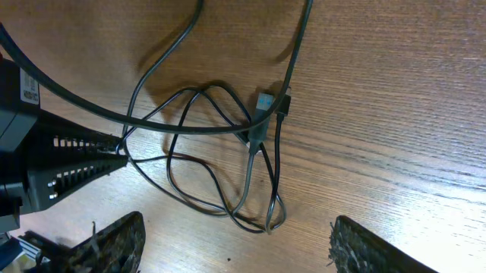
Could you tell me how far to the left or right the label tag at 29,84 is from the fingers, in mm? From here, 128 mm to the left.
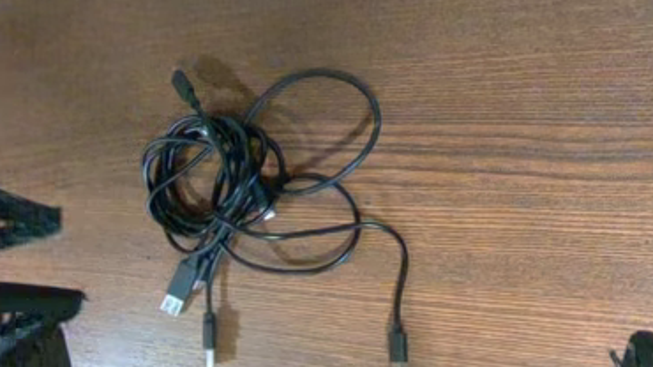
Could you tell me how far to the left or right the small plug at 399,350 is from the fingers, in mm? From here, 27 mm to the right.
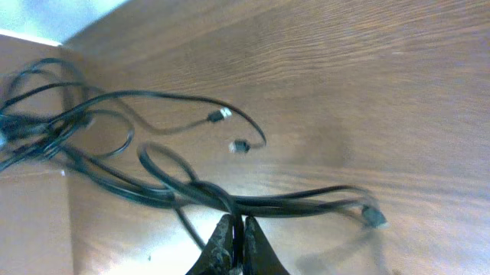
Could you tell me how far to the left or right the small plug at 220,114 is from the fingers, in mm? From here, 41 mm to the left.
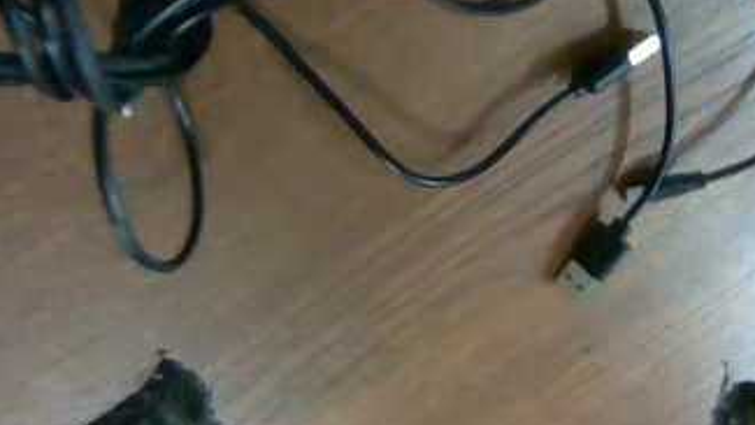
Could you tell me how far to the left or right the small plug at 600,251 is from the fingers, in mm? From here, 44 mm to the right.
